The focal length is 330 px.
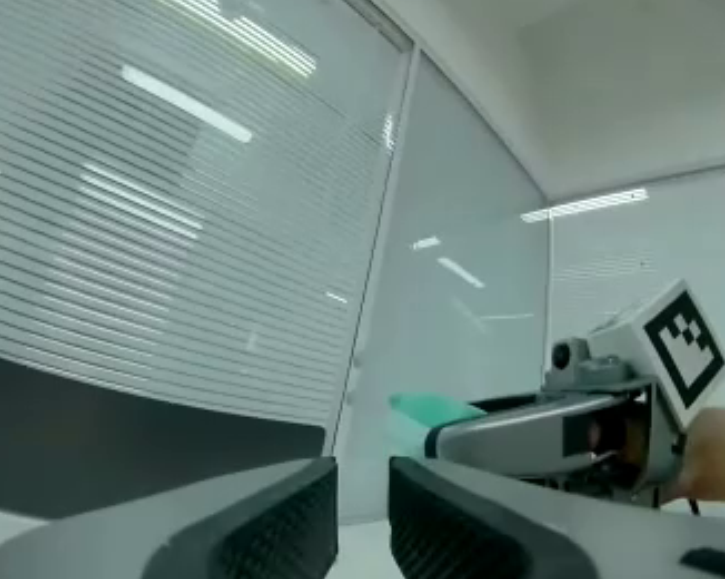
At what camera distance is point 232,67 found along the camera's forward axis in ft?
2.256

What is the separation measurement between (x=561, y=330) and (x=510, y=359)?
506mm

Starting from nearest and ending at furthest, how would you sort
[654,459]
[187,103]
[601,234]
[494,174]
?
[654,459], [187,103], [494,174], [601,234]

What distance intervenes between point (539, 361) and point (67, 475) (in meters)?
1.834

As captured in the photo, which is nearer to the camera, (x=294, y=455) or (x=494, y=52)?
(x=294, y=455)

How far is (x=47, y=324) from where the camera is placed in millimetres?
429

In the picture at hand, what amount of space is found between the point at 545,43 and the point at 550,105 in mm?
653

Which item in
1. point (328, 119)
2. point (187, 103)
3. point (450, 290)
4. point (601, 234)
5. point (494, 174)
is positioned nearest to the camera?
point (187, 103)

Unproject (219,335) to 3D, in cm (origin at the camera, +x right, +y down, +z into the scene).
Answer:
(-28.1, 8.9, 62.4)

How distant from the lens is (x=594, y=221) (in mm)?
1687

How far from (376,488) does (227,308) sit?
62.6 cm

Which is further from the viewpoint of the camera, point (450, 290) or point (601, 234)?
point (601, 234)

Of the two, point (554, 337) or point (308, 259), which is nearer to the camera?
point (308, 259)

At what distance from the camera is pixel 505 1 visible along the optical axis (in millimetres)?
1779

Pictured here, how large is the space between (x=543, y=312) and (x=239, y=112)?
66.20 inches

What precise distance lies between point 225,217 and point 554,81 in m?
2.609

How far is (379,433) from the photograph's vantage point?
859 millimetres

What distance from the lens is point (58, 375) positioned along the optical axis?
41.4 centimetres

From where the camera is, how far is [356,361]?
83.2cm

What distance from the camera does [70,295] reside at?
0.458 m

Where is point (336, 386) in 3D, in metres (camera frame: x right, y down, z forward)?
(-0.062, 0.234, 0.791)

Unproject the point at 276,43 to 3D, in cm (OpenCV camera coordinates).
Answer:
(-22.7, -66.0, 77.3)

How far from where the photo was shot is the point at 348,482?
77.7cm
